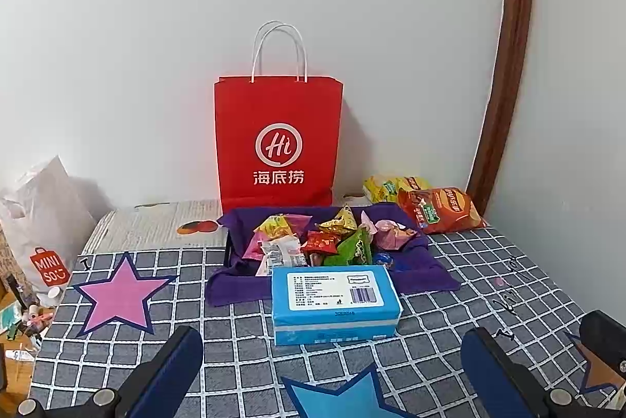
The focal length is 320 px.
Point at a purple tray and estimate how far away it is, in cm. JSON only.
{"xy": [420, 273], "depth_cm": 47.6}
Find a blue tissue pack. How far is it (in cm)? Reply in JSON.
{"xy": [335, 304], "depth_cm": 37.1}
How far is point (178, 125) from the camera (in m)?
0.573
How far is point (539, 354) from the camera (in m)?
0.376
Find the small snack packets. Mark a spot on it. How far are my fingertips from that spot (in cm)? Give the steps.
Where the fingertips would meet: pixel (331, 322), depth ≈ 13.1 cm
Small snack packets: pixel (317, 242), depth ≈ 49.0 cm
Ahead = object depth - fingertip depth = 49.0 - 13.1 = 35.9 cm
Right of the fingertips ≈ -2.3 cm
Down from the fingertips ≈ -2.9 cm
Distance = √(ahead² + right² + down²) = √(35.9² + (-2.3)² + (-2.9)²) = 36.1 cm
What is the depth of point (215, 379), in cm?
32.3
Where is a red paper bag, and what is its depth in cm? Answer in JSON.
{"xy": [278, 144], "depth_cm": 55.2}
